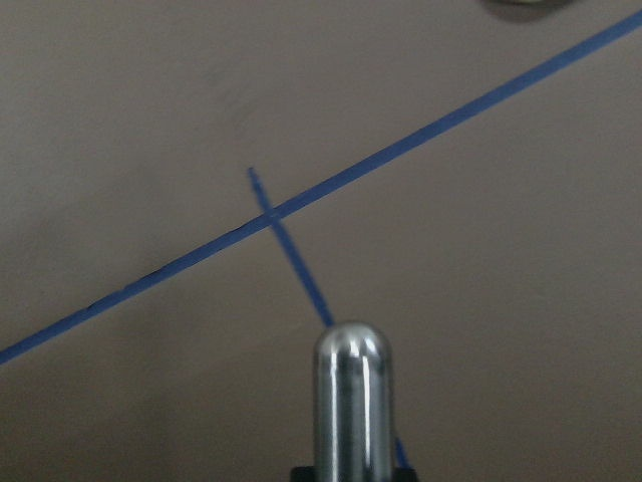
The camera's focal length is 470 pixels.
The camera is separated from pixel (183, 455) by 35.6 centimeters.
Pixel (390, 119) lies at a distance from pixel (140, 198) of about 19.6 centimeters.
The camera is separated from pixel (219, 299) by 35.1 centimeters.
